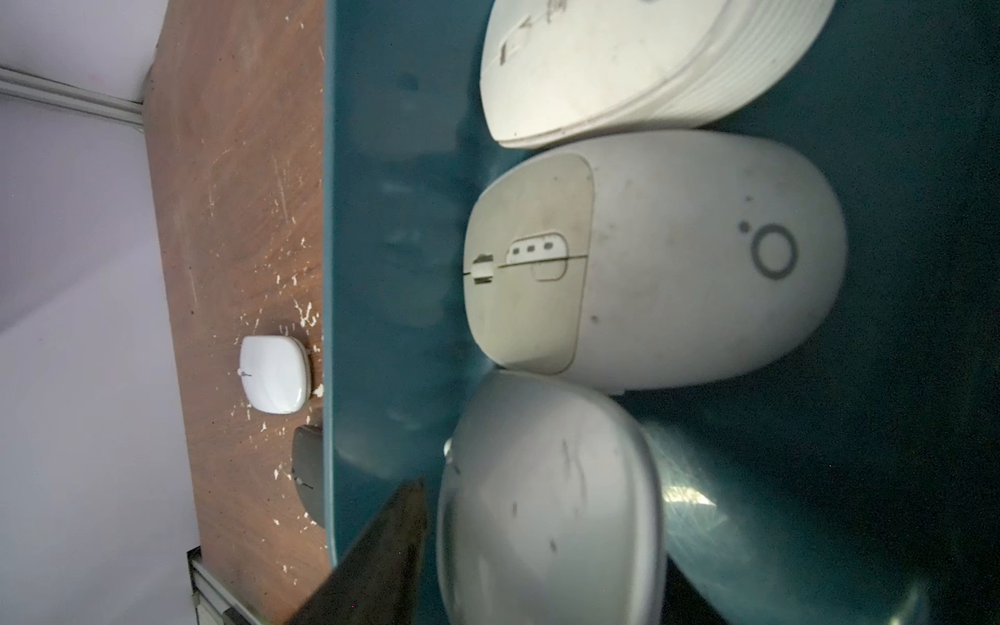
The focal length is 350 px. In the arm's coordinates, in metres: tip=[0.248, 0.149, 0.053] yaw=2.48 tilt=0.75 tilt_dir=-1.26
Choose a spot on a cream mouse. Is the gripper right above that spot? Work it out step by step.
Cream mouse: pixel (676, 259)
Where the gripper would land: (576, 443)
Error right in the picture ≈ 0.038 m
Error up in the picture ≈ 0.062 m
Picture right, in the arm's axes = (cos(yaw), sin(yaw)) = (cos(2.48), sin(2.48)) = (-0.789, 0.614)
Picture up, in the arm's axes = (-sin(yaw), cos(yaw)) = (-0.614, -0.789)
Move = error right · picture right + error up · picture up = 0.038 · (-0.789, 0.614) + 0.062 · (-0.614, -0.789) = (-0.068, -0.026) m
Target = tip + move = (0.248, 0.149) + (-0.068, -0.026) = (0.180, 0.123) m
Distance to move = √((-0.068)² + (-0.026)²) = 0.073 m
Lined up (within 0.02 m)? 0.073 ≥ 0.02, so no
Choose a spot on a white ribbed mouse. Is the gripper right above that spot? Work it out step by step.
White ribbed mouse: pixel (623, 65)
Where the gripper would land: (576, 443)
Error right in the picture ≈ 0.024 m
Error up in the picture ≈ 0.105 m
Picture right, in the arm's axes = (cos(yaw), sin(yaw)) = (cos(2.48), sin(2.48)) = (-0.789, 0.614)
Picture up, in the arm's axes = (-sin(yaw), cos(yaw)) = (-0.614, -0.789)
Move = error right · picture right + error up · picture up = 0.024 · (-0.789, 0.614) + 0.105 · (-0.614, -0.789) = (-0.083, -0.068) m
Target = tip + move = (0.248, 0.149) + (-0.083, -0.068) = (0.165, 0.081) m
Distance to move = √((-0.083)² + (-0.068)²) = 0.107 m
Lined up (within 0.02 m)? 0.107 ≥ 0.02, so no
